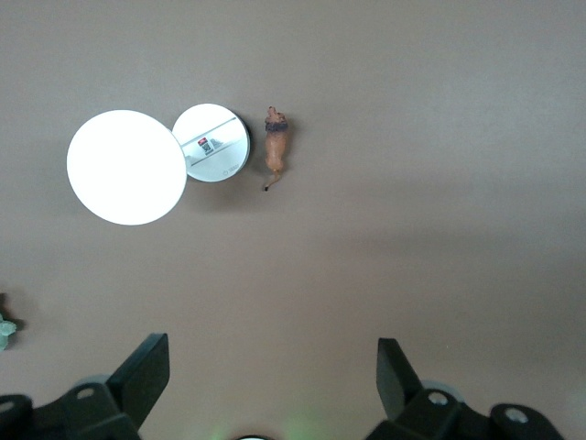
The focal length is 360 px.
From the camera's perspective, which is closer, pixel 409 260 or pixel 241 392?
pixel 409 260

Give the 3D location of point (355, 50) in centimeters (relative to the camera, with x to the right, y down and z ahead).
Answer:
(9.3, -27.0, 55.1)

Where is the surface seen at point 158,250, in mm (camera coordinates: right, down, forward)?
(-237, 46, 614)

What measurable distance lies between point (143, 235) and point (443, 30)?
0.589m

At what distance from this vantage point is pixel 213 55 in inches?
21.53

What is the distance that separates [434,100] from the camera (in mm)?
569

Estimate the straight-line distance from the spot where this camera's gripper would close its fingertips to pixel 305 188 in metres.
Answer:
0.448

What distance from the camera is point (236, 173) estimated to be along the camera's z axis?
0.586 m

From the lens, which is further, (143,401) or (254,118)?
(254,118)

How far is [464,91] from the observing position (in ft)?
1.858

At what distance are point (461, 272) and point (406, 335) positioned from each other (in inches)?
5.96

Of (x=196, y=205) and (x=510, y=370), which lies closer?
(x=196, y=205)

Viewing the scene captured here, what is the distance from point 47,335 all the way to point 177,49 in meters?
0.554

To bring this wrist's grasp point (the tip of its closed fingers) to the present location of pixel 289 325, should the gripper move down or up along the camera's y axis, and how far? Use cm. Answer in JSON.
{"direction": "down", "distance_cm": 12.4}

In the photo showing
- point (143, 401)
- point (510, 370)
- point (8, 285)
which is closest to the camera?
point (143, 401)

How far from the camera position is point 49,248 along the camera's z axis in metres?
0.609

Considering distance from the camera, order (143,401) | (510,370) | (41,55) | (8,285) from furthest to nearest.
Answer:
(510,370)
(8,285)
(41,55)
(143,401)

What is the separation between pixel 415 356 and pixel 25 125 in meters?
0.781

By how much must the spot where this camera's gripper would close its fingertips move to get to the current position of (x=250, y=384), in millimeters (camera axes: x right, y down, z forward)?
(-76, 243, 508)

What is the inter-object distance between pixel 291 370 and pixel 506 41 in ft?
2.188

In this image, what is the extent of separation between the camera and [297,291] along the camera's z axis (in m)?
0.633

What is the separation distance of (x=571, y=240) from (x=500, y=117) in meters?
0.260

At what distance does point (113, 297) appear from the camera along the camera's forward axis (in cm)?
63.1

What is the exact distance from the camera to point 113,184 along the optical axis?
0.368m

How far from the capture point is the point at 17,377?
66.1cm

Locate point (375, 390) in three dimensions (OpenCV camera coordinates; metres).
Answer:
(0.154, 0.320, 0.680)

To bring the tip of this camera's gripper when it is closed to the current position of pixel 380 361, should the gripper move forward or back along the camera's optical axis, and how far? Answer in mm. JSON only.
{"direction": "back", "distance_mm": 20}
